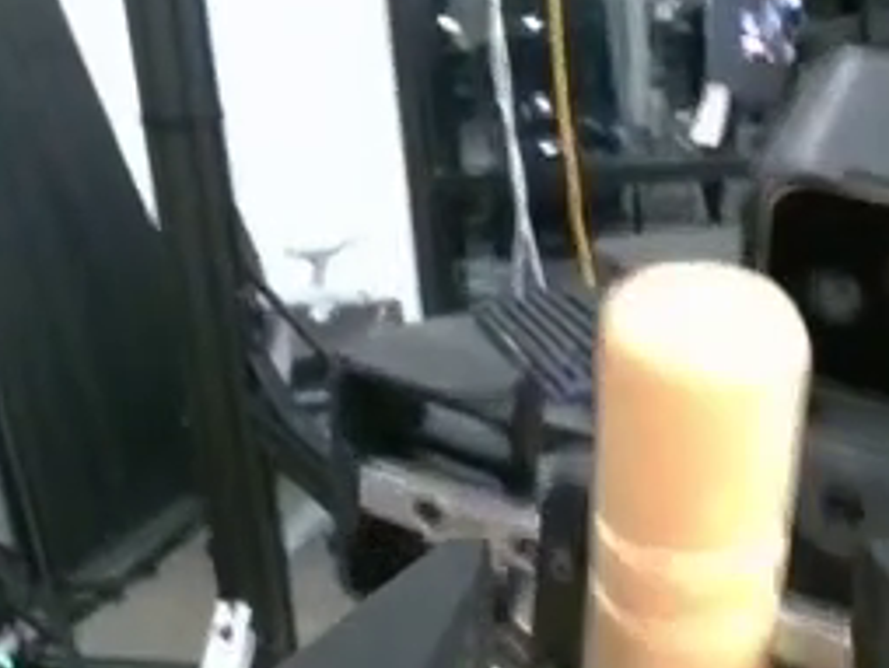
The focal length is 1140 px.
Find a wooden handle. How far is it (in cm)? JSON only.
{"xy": [708, 351], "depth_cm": 8.9}
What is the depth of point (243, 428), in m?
0.64
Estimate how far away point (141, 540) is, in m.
3.10
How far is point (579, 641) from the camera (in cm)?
18.3
